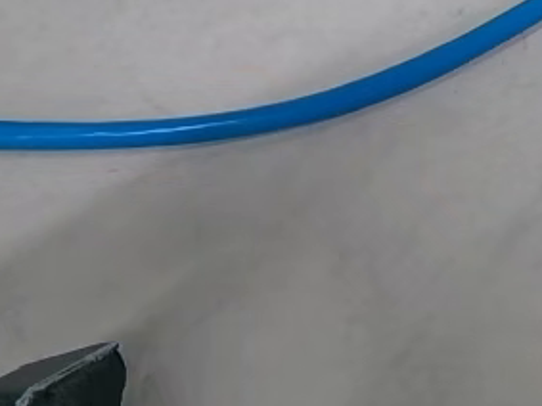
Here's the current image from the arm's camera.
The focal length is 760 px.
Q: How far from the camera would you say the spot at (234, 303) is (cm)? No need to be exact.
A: approximately 11 centimeters
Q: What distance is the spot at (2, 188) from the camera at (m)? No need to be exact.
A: approximately 0.14 meters
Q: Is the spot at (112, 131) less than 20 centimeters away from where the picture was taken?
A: yes
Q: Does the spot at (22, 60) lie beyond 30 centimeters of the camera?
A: no
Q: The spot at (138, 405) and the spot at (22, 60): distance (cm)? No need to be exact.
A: approximately 9 centimeters
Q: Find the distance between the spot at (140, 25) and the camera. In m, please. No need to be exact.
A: approximately 0.17 meters
